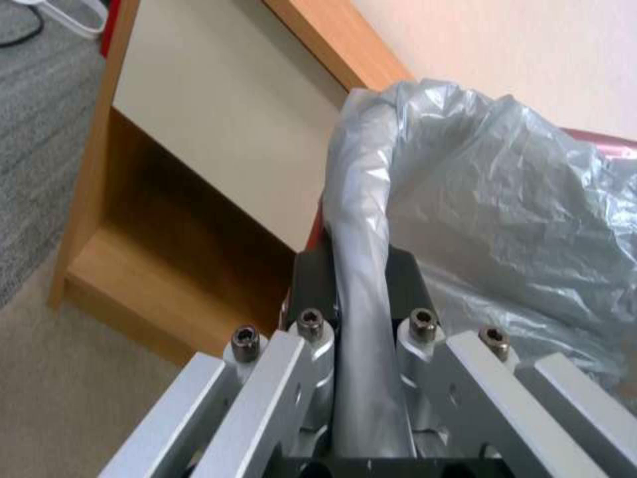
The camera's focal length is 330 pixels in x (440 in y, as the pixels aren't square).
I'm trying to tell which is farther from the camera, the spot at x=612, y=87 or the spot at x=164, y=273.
The spot at x=612, y=87 is deeper.
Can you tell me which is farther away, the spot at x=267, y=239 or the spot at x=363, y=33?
The more distant is the spot at x=267, y=239.
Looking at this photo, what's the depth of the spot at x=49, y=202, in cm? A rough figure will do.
51 cm.
